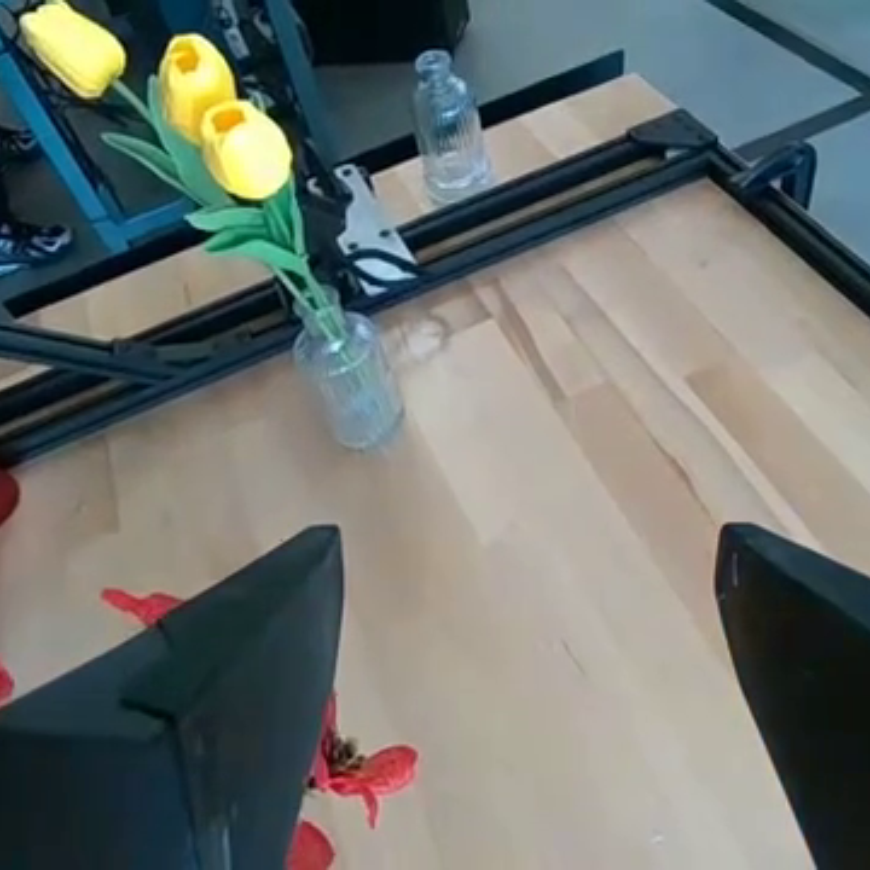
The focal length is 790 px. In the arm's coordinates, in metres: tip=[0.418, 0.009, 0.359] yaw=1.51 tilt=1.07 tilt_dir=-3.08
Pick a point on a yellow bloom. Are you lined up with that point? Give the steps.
Yellow bloom: pixel (196, 80)
Going straight down, the gripper lands: below the image
Gap right in the image ≈ -0.129 m
Gap up in the image ≈ 0.263 m
Image right, in the arm's axes = (cos(yaw), sin(yaw)) = (cos(1.51), sin(1.51)) = (0.061, 0.998)
Image up, in the arm's axes = (-sin(yaw), cos(yaw)) = (-0.998, 0.061)
Move = gap right × image right + gap up × image up = -0.129 × (0.061, 0.998) + 0.263 × (-0.998, 0.061) = (-0.270, -0.113) m
Goal = tip + move = (0.418, 0.009) + (-0.270, -0.113) = (0.148, -0.104) m
Length of the move = √((-0.270)² + (-0.113)²) = 0.293 m
Lined up (within 0.02 m)? 0.293 ≥ 0.02, so no
